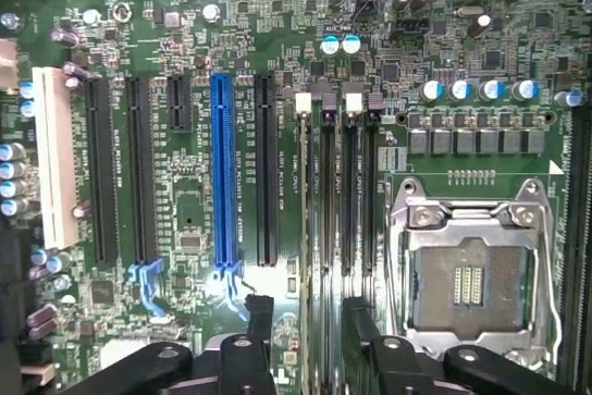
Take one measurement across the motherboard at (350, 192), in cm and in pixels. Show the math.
Real span ≈ 27.3 cm
Edge pixels: (7, 199), (569, 189)
Span in the image = sqrt((569 - 7)^2 + (199 - 189)^2) = 562 px
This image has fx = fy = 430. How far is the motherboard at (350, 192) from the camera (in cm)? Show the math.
Distance = focal length * real span / span in the image = 430 * 27.3 / 562 = 20.9 cm
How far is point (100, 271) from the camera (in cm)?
22.0
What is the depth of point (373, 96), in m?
0.18
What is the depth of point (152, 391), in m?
0.09
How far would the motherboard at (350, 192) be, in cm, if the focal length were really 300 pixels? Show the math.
Distance = focal length * real span / span in the image = 300 * 27.3 / 562 = 14.6 cm
